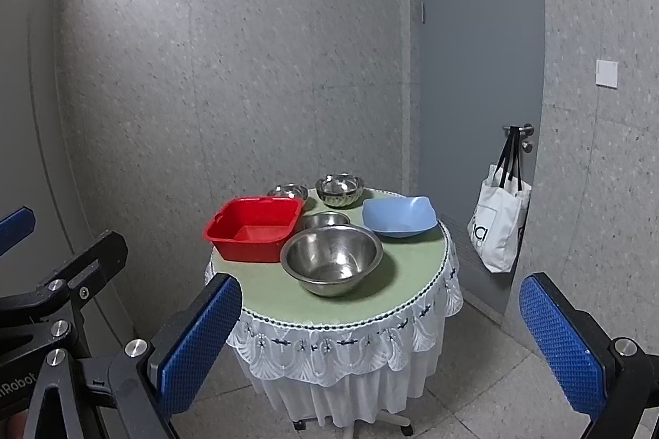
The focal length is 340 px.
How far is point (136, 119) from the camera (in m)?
1.200
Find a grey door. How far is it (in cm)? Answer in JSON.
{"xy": [479, 65], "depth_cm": 145.2}
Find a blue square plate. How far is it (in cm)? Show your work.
Pixel: (397, 215)
Edges: (362, 220), (436, 214)
Span in the image = sqrt((436 - 362)**2 + (220 - 214)**2) = 74 px
True span ~ 18.5 cm
Depth = focal length * true span / span in the image = 340 * 18.5 / 74 = 85.0 cm
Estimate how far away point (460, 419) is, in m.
1.120
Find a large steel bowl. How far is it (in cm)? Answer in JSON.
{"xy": [331, 259], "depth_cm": 72.0}
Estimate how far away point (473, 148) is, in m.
1.625
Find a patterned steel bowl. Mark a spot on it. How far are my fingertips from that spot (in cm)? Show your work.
Where the fingertips would meet: pixel (381, 274), depth ~ 12.9 cm
Patterned steel bowl: pixel (339, 189), depth ~ 100.5 cm
Ahead = object depth - fingertip depth = 100.5 - 12.9 = 87.6 cm
Right of the fingertips ~ -12.2 cm
Down from the fingertips ~ -1.4 cm
Distance = sqrt(ahead**2 + right**2 + down**2) = sqrt(87.6**2 + (-12.2)**2 + (-1.4)**2) = 88.5 cm
